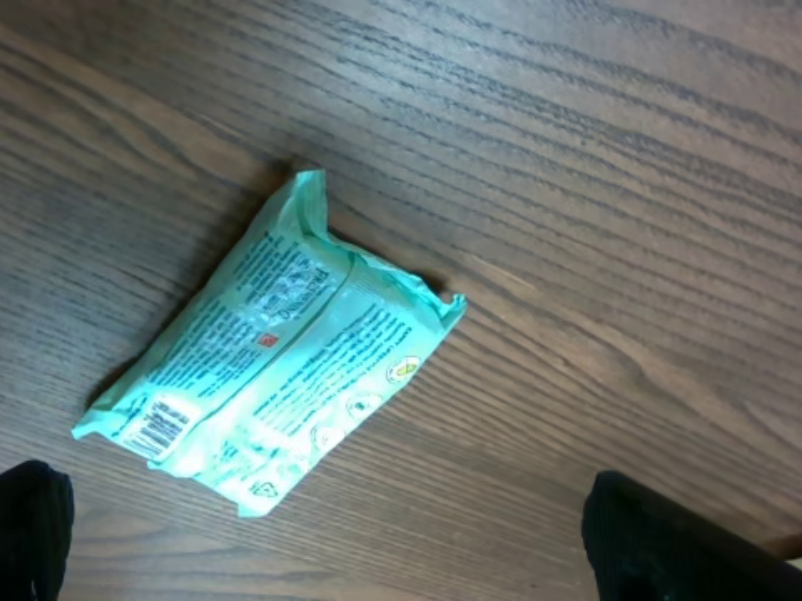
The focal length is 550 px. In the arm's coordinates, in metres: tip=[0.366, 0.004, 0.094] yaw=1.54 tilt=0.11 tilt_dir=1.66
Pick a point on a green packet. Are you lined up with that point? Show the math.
Green packet: pixel (311, 326)
Going straight down, the gripper lands at: (292, 310)
Gap right in the picture ~ 0.006 m
Gap up in the picture ~ -0.006 m
Picture right, in the arm's axes = (cos(yaw), sin(yaw)) = (cos(1.54), sin(1.54)) = (0.031, 1.000)
Picture up, in the arm's axes = (-sin(yaw), cos(yaw)) = (-1.000, 0.031)
Move = gap right * picture right + gap up * picture up = 0.006 * (0.031, 1.000) + (-0.006) * (-1.000, 0.031) = (0.006, 0.006) m
Target = tip + move = (0.366, 0.004) + (0.006, 0.006) = (0.372, 0.010) m
Length of the move = sqrt(0.006**2 + 0.006**2) = 0.008 m
Lined up (within 0.02 m)? 0.008 < 0.02, so yes
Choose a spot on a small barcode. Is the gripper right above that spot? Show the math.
Small barcode: pixel (166, 423)
Going straight down, the gripper lands at: (292, 310)
Gap right in the picture ~ -0.044 m
Gap up in the picture ~ -0.046 m
Picture right, in the arm's axes = (cos(yaw), sin(yaw)) = (cos(1.54), sin(1.54)) = (0.031, 1.000)
Picture up, in the arm's axes = (-sin(yaw), cos(yaw)) = (-1.000, 0.031)
Move = gap right * picture right + gap up * picture up = -0.044 * (0.031, 1.000) + (-0.046) * (-1.000, 0.031) = (0.045, -0.045) m
Target = tip + move = (0.366, 0.004) + (0.045, -0.045) = (0.411, -0.041) m
Length of the move = sqrt(0.045**2 + (-0.045)**2) = 0.064 m
Lined up (within 0.02 m)? 0.064 >= 0.02, so no
